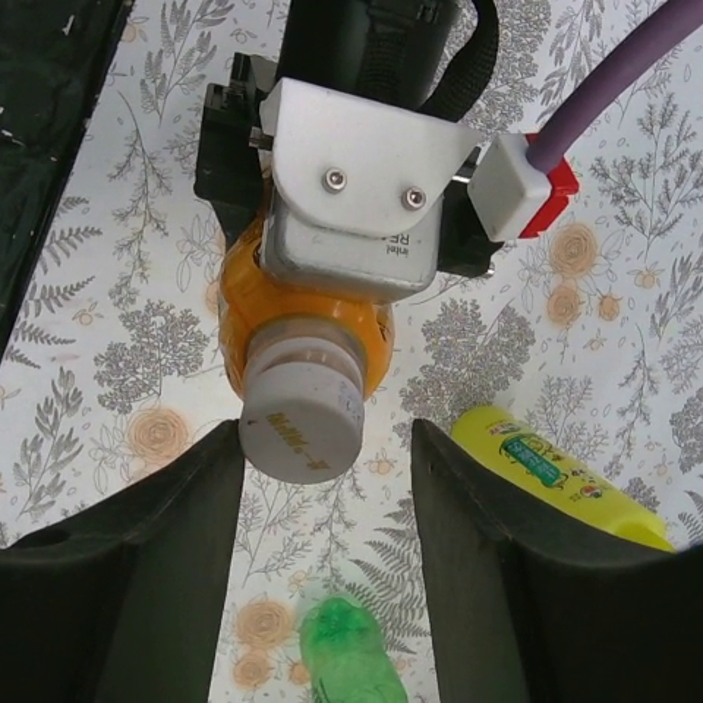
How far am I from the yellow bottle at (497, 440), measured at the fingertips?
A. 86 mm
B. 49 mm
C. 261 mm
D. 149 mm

C. 261 mm

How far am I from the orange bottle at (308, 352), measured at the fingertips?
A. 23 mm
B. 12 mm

A. 23 mm

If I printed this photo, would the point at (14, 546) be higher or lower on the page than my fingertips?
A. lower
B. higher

A. lower

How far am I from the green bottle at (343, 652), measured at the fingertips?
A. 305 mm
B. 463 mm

A. 305 mm

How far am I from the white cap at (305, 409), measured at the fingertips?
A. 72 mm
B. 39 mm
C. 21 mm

C. 21 mm

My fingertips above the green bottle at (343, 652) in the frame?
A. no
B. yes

B. yes

